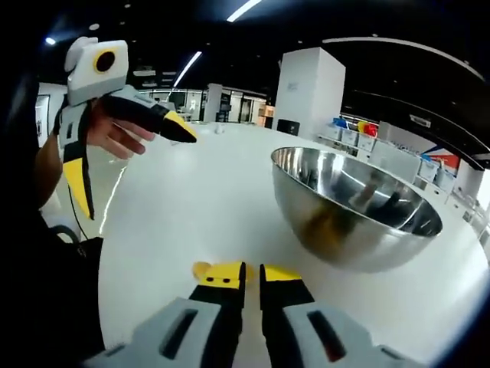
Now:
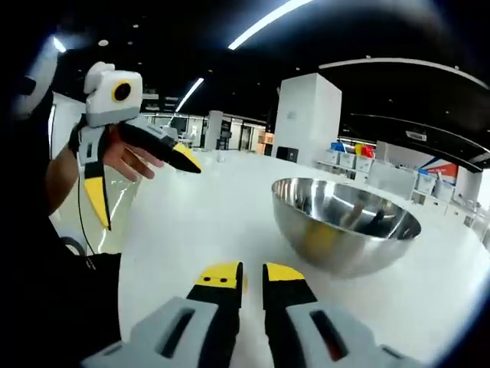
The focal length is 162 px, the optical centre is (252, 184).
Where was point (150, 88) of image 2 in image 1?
[146, 65]
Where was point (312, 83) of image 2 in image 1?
[315, 57]
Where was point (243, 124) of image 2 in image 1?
[243, 97]
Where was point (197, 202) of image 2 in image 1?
[193, 177]
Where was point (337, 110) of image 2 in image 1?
[340, 85]
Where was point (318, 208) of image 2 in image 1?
[324, 184]
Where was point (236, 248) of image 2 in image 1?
[234, 229]
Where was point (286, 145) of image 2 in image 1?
[287, 118]
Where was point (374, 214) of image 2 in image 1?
[388, 196]
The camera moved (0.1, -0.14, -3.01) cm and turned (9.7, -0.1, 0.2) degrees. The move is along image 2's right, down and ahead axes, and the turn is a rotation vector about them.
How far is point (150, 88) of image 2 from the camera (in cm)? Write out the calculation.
Match in image 1: (146, 65)
Lens distortion: too large to triangulate
Depth ≈ 402.9 cm
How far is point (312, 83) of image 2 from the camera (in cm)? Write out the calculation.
Match in image 1: (315, 57)
Lens distortion: too large to triangulate
Depth ≈ 254.2 cm
